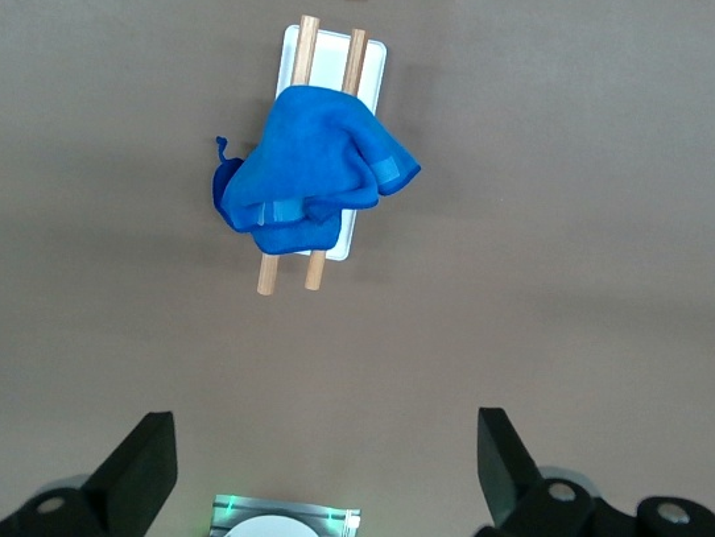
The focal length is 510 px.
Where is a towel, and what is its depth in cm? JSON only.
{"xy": [326, 157], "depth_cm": 40.5}
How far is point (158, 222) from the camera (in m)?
0.576
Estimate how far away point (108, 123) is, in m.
0.547
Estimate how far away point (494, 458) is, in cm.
13.0
